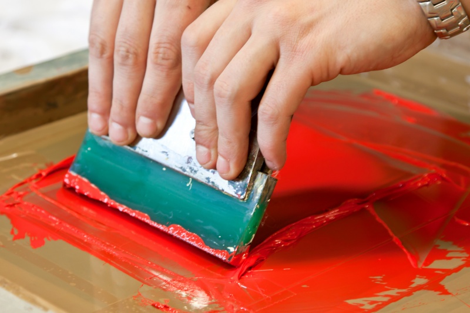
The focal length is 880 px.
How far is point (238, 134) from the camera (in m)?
0.518
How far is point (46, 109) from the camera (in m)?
0.690
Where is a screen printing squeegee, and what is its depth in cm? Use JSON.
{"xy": [178, 185], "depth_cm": 55.8}
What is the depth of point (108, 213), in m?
0.576
